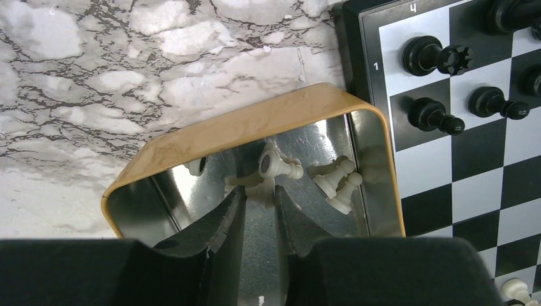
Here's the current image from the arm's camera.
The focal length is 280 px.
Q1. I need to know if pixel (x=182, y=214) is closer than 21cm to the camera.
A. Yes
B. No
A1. A

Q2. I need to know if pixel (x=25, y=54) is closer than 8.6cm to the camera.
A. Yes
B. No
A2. B

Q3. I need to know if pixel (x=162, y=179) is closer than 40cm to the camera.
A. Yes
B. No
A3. A

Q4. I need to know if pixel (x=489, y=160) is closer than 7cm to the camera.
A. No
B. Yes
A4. A

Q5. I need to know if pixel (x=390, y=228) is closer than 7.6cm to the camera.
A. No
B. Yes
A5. A

